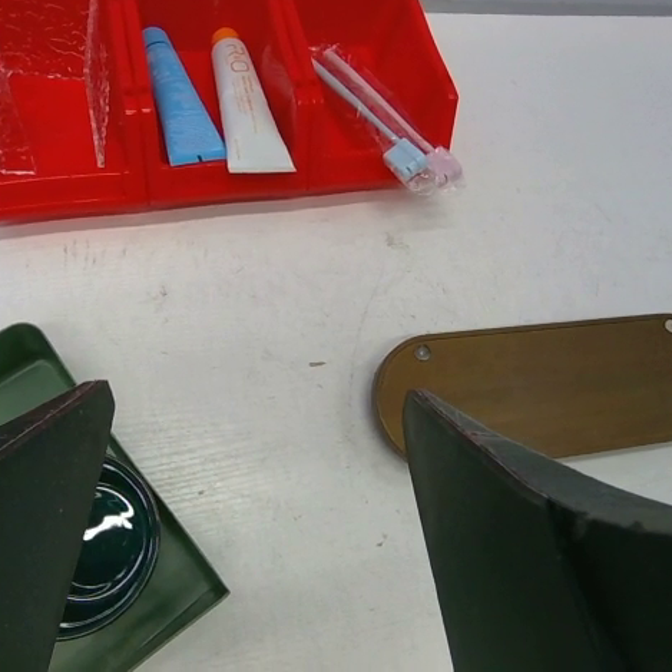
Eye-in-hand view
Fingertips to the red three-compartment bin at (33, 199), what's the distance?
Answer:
306 millimetres
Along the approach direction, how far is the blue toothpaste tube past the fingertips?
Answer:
310 millimetres
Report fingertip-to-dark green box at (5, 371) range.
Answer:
277 millimetres
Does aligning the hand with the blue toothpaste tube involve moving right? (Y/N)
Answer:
N
